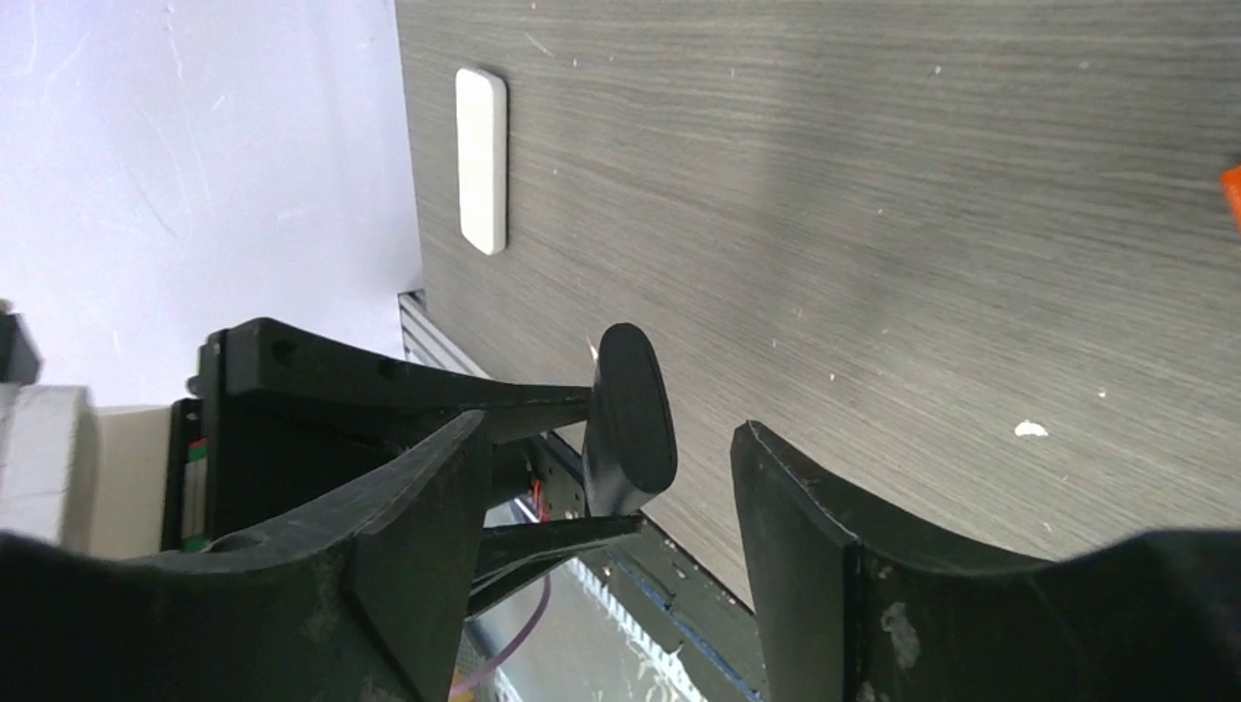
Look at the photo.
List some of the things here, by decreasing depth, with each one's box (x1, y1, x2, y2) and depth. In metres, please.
- white rectangular block: [455, 69, 508, 256], 0.450 m
- white rectangular block: [89, 405, 171, 559], 0.148 m
- white rectangular block: [0, 385, 100, 553], 0.112 m

